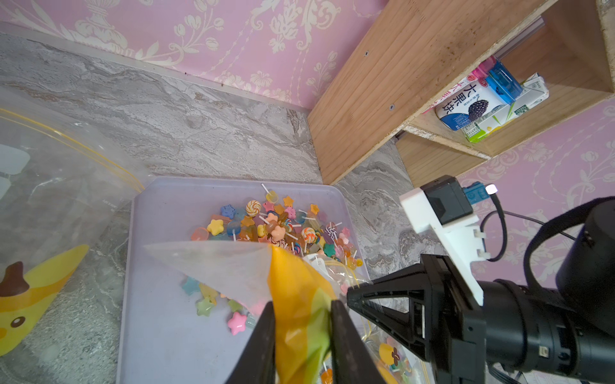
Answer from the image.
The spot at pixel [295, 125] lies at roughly 53.8 centimeters from the camera.
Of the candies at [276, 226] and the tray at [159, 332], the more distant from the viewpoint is the candies.
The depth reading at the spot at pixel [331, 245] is 39.9 centimeters.
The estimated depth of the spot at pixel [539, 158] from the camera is 56.0 centimeters.
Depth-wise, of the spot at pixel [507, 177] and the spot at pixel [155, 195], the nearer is the spot at pixel [155, 195].
